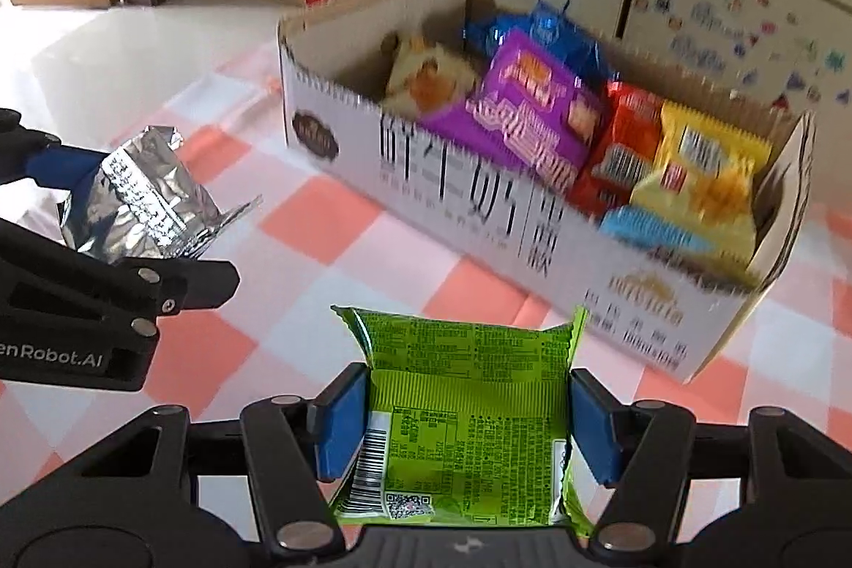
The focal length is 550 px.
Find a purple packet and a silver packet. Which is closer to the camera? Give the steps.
Purple packet: pixel (533, 116), depth ≈ 27.8 cm
Silver packet: pixel (139, 205), depth ≈ 17.2 cm
Comparison: 17.2 < 27.8
Closer: silver packet
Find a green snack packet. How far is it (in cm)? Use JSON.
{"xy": [468, 403], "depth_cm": 13.3}
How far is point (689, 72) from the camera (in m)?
0.344
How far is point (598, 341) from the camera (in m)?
0.260
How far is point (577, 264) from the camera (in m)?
0.238
